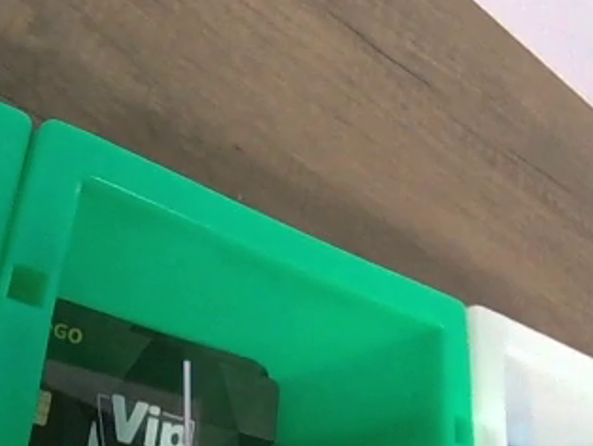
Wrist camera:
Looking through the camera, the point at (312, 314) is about 188 mm away.
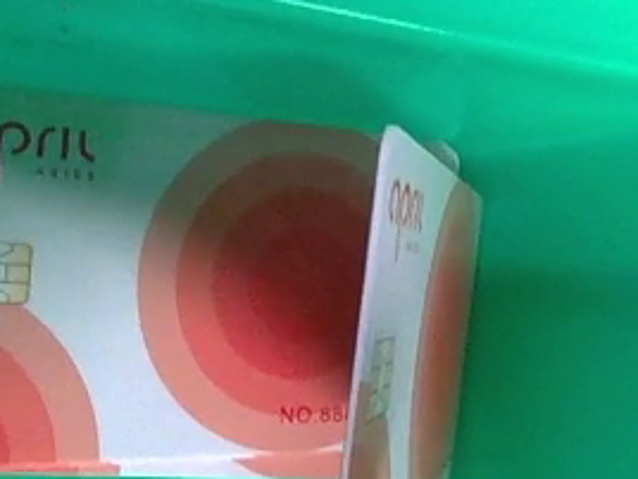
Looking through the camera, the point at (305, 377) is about 154 mm away.
